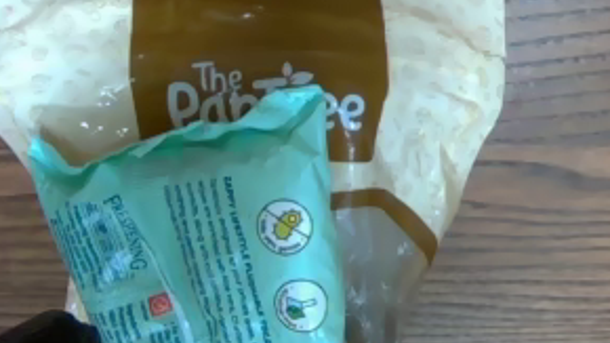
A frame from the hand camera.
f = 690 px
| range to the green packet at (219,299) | 6.7 inches. |
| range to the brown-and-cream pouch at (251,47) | 7.4 inches. |
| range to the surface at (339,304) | 6.5 inches. |
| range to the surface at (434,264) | 9.2 inches. |
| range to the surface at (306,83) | 7.3 inches. |
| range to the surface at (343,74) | 7.3 inches. |
